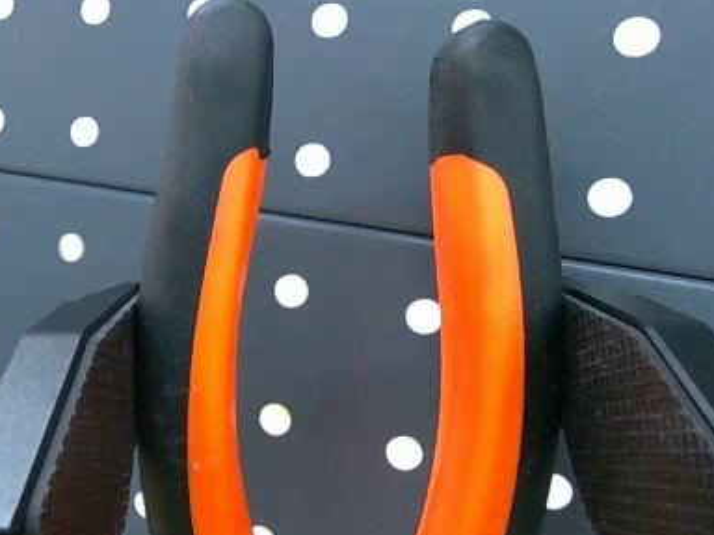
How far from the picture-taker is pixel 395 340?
13.4cm

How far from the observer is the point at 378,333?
13.5 centimetres

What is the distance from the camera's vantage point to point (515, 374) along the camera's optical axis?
8.5cm

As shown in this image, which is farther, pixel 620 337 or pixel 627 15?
pixel 627 15

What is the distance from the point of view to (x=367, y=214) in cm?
13.5

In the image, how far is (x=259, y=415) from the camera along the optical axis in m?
0.142

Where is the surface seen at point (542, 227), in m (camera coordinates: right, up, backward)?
(0.022, 0.005, -0.090)

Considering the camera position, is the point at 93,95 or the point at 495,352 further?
the point at 93,95

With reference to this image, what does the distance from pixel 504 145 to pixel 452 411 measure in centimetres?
3.2

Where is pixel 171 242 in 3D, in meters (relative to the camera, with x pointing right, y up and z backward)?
(-0.021, 0.003, -0.082)

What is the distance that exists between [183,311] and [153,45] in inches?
3.27

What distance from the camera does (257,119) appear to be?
85mm

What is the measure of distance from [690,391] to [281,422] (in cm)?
8.4

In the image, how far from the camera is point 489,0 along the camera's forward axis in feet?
0.422

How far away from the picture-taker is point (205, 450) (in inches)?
3.18

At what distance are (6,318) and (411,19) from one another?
4.17 inches

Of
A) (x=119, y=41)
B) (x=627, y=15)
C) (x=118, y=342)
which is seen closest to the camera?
(x=118, y=342)
